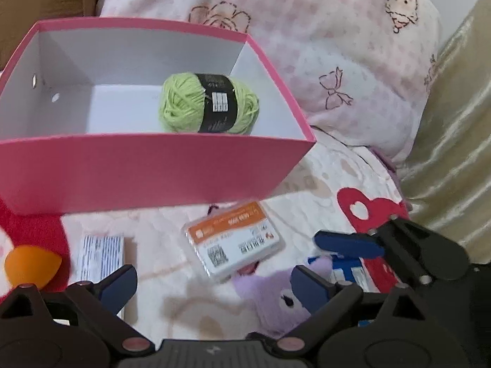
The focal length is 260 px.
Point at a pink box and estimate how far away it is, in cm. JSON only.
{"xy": [145, 172], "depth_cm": 21.0}
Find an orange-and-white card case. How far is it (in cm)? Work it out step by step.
Location: (232, 246)
Edges: (191, 260), (269, 218)
Apparent span = sqrt((269 - 191)^2 + (260 - 218)^2) = 89 px
Physical span ≈ 9.2 cm
Depth = focal length * physical span / apparent span = 260 * 9.2 / 89 = 26.9 cm
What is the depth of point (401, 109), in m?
0.388
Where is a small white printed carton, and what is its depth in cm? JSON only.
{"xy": [101, 257], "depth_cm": 21.1}
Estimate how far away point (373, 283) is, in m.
0.302
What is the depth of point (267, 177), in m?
0.269
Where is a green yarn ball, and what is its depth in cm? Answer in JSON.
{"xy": [209, 103], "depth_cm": 27.3}
